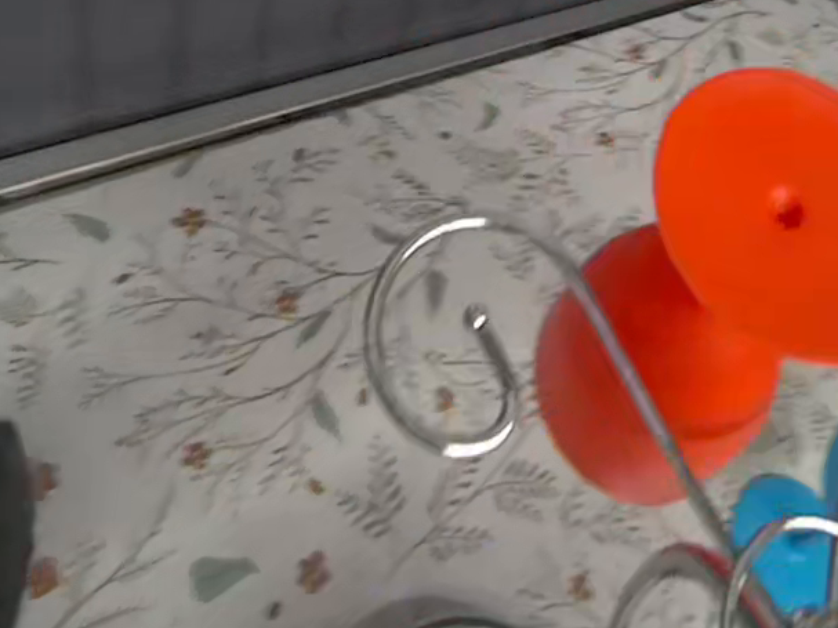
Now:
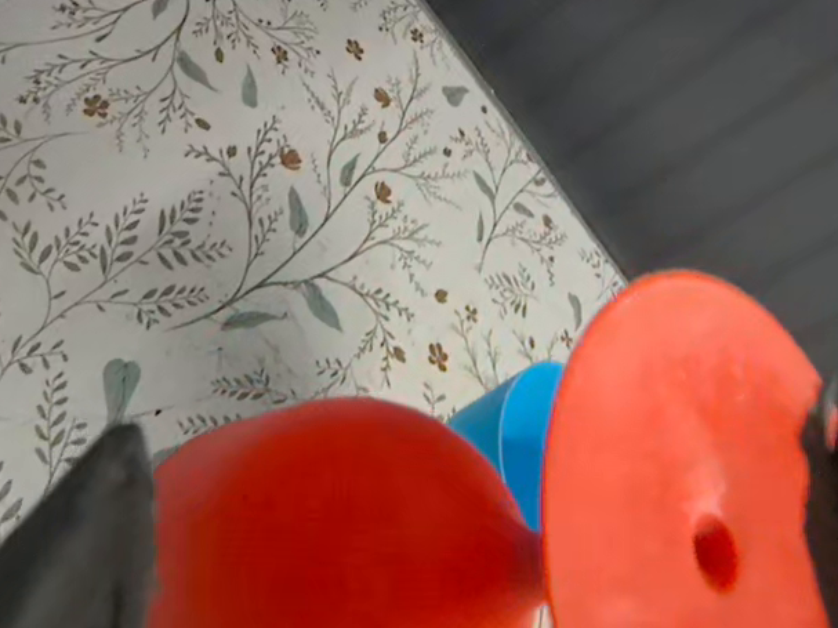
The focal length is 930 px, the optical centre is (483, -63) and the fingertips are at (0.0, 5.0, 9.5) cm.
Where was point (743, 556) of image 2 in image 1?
[809, 218]
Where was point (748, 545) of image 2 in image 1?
[806, 224]
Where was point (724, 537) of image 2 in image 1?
[798, 211]
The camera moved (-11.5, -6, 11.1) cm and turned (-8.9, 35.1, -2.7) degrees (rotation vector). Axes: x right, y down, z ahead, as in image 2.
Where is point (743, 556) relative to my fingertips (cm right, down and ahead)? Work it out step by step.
Same point in image 1: (809, 218)
Lens distortion: small
With the camera's turn undone = (809, 218) rotated by (8.9, -35.1, 2.7) degrees = (208, 60)
Disparity in x = 208 - 743 = -535 px
Pixels from centre = 208 - 483 = -275 px
Depth = (focal length * move right - pixels from centre * move ahead) / disparity = (930 * (-11.5) - (-275) * 11.1) / (-535) = (-10695 - (-3052.5)) / (-535) = -7642.5 / (-535) = 14.3 cm
Right of the camera ≈ 4.0 cm
Down from the camera ≈ 8.9 cm
From the fingertips = (right, down, depth) - fingertips = (4.0, 8.9, 14.3) - (0.0, 5.0, 9.5) = (4.0, 3.9, 4.8) cm
Between the fingers? no
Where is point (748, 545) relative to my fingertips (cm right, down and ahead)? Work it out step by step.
Same point in image 1: (806, 224)
Lens distortion: small
With the camera's turn undone = (806, 224) rotated by (8.9, -35.1, 2.7) degrees = (205, 66)
Disparity in x = 205 - 748 = -543 px
Pixels from centre = 205 - 483 = -278 px
Depth = (focal length * move right - pixels from centre * move ahead) / disparity = (930 * (-11.5) - (-278) * 11.1) / (-543) = (-10695 - (-3085.8)) / (-543) = -7609.2 / (-543) = 14.0 cm
Right of the camera ≈ 4.0 cm
Down from the camera ≈ 8.6 cm
From the fingertips = (right, down, depth) - fingertips = (4.0, 8.6, 14.0) - (0.0, 5.0, 9.5) = (4.0, 3.6, 4.5) cm
Between the fingers? no
